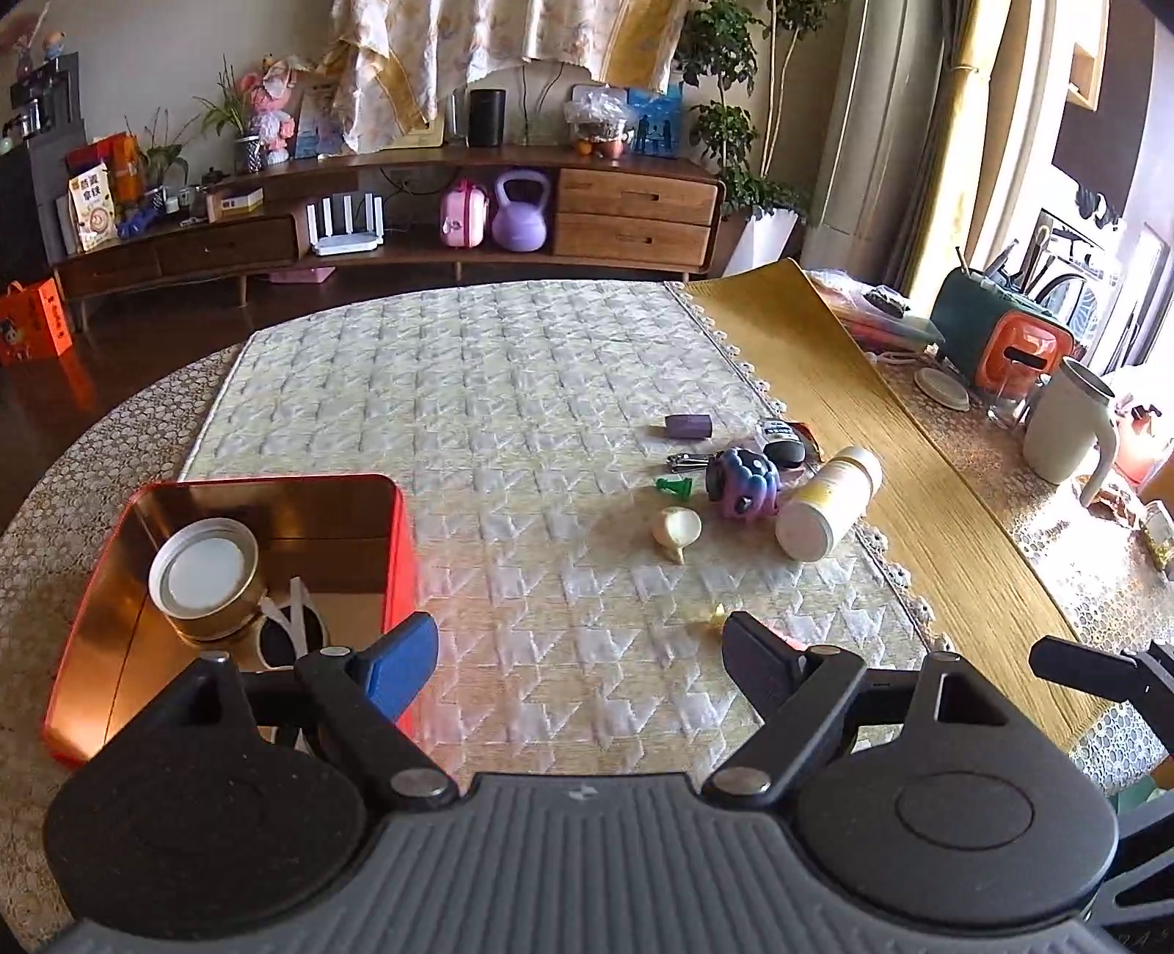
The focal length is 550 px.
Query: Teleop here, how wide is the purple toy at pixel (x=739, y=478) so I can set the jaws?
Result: Approximately 50 millimetres
